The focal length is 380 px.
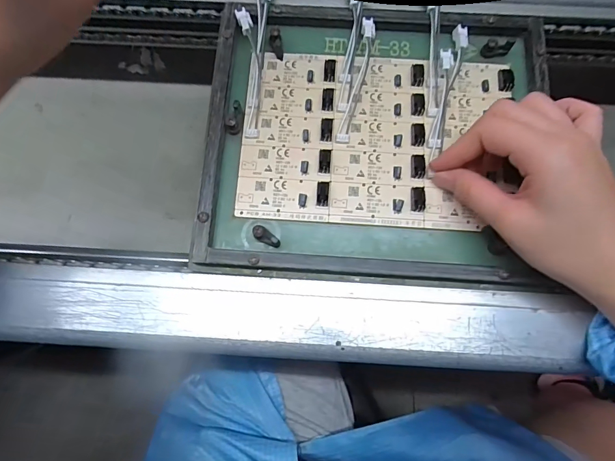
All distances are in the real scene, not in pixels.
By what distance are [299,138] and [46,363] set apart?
1.109m

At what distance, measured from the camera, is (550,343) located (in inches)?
9.25

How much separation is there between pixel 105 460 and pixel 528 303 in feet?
3.597

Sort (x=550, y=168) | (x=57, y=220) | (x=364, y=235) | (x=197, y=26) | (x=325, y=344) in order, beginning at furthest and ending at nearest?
1. (x=57, y=220)
2. (x=197, y=26)
3. (x=364, y=235)
4. (x=325, y=344)
5. (x=550, y=168)

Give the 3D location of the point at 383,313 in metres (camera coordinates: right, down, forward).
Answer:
(0.048, 0.052, 0.239)

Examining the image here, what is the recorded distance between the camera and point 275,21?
0.939ft

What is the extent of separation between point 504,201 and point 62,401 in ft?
3.897

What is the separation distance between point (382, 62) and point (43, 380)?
117.6cm

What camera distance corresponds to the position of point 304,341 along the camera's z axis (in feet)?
0.766

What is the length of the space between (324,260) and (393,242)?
0.051m

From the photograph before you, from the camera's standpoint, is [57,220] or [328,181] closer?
[328,181]

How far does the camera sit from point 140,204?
406 millimetres

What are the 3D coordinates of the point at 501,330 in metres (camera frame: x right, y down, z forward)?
(0.120, 0.062, 0.236)

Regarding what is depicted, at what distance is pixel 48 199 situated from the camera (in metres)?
0.376

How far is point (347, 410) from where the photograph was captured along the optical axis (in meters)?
0.491

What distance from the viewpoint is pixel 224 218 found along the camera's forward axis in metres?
0.262

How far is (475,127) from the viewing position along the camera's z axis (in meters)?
0.229

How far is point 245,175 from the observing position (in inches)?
10.56

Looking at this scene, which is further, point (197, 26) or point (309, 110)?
point (197, 26)

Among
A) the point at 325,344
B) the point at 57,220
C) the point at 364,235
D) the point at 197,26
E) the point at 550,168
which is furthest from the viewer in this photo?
the point at 57,220

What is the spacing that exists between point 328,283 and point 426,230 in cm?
7.7

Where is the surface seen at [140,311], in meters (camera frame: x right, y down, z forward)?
(-0.105, 0.051, 0.237)
